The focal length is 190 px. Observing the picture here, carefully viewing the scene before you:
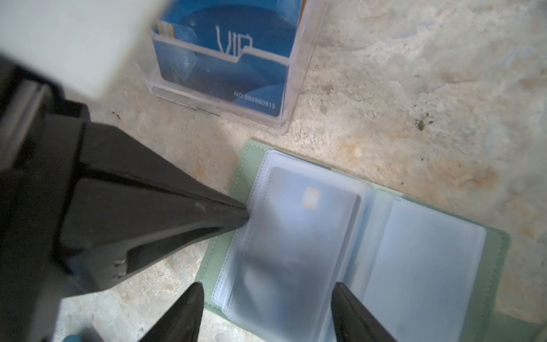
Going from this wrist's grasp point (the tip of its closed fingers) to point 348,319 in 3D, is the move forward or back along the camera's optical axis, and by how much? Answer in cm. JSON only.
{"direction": "back", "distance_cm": 2.2}

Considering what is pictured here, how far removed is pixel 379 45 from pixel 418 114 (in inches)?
1.93

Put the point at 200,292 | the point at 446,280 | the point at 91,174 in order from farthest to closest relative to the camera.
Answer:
the point at 446,280
the point at 200,292
the point at 91,174

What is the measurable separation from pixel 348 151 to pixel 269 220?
0.065 meters

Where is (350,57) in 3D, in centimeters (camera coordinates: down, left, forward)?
(-7.8, -5.7, 12.7)

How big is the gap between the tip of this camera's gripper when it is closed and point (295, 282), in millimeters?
27

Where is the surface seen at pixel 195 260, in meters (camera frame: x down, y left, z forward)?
(0.047, 0.045, 0.129)

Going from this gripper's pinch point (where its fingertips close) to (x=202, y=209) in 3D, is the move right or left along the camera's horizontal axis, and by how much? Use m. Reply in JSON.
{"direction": "left", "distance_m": 0.026}

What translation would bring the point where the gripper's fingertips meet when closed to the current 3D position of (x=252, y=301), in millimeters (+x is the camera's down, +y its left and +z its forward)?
(15, 6, 21)

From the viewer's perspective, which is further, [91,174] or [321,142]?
[321,142]

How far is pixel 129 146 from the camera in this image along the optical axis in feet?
0.241

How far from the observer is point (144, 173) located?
7.3 cm

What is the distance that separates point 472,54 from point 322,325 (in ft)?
0.582

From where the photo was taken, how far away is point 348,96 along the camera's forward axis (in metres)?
0.125

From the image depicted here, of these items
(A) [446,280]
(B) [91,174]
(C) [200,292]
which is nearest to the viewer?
(B) [91,174]

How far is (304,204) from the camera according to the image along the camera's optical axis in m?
0.114

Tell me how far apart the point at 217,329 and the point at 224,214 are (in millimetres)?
80

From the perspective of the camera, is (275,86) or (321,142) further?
(321,142)

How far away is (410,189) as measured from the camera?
117 mm

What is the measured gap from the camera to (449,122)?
0.117 meters

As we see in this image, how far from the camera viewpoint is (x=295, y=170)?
115 mm

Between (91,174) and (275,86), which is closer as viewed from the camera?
(91,174)

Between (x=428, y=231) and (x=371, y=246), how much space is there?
3.3 centimetres

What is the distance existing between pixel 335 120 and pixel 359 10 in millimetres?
71

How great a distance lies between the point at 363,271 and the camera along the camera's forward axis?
0.360ft

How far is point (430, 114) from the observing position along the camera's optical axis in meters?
0.118

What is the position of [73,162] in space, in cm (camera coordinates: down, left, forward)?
(-0.6, 5.8, 5.9)
